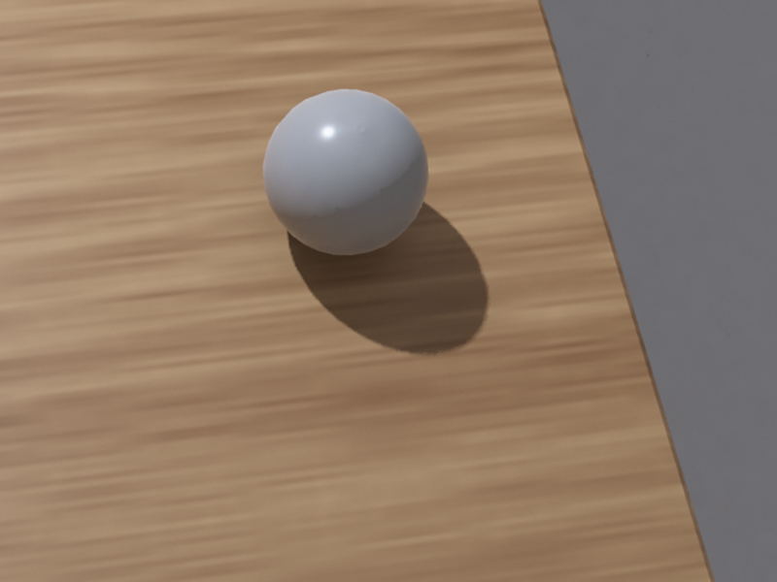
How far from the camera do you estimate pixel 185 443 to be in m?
0.824

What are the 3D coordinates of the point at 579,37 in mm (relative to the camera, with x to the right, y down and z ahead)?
(100, -133, 1725)

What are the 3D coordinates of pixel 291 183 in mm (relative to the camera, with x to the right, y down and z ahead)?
(-24, -27, 831)

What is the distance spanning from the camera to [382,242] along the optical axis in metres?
0.842

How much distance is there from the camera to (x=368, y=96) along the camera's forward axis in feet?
2.757

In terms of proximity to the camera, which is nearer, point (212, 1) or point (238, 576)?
point (238, 576)

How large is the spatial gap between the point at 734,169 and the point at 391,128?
887mm

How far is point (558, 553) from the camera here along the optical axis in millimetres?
829

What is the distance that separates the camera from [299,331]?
2.778 feet

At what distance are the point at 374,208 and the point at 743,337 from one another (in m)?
0.843

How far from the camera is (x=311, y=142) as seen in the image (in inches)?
32.65

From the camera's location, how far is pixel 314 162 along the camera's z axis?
828mm

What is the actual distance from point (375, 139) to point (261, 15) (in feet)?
0.263

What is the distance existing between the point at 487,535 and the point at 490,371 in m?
0.047

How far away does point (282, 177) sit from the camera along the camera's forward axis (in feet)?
2.734

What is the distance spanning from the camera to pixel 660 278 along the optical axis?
1.660 meters

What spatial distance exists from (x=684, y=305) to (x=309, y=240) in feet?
2.732

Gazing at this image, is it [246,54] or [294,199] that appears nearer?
[294,199]

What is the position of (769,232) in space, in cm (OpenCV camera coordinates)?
(19.6, -3.0, 168.6)

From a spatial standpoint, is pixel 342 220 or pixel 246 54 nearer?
pixel 342 220
